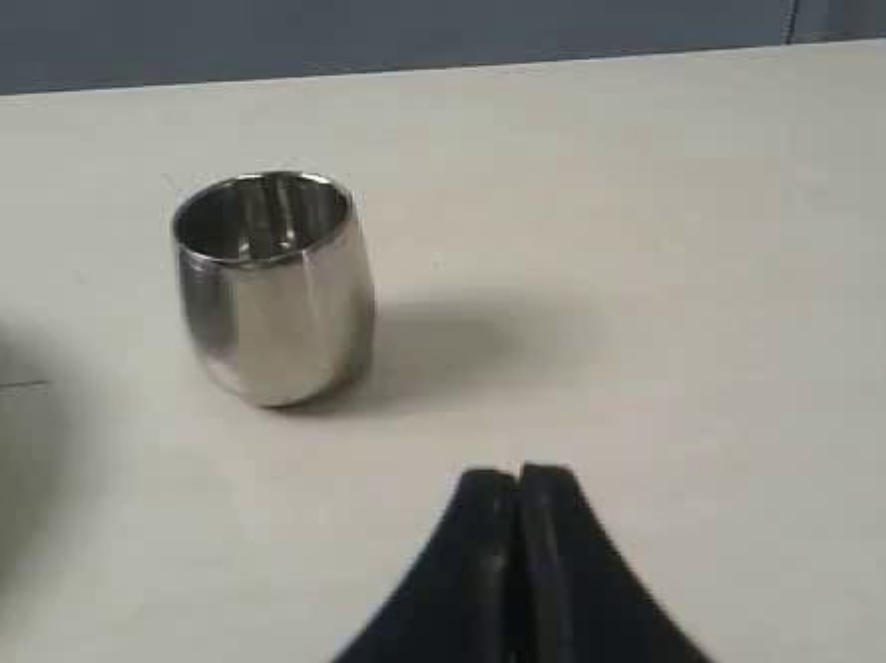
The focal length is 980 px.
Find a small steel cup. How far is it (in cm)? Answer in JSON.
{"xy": [315, 331], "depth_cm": 36.5}
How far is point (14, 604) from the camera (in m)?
0.318
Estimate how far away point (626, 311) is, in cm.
43.8
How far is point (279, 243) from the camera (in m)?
0.407
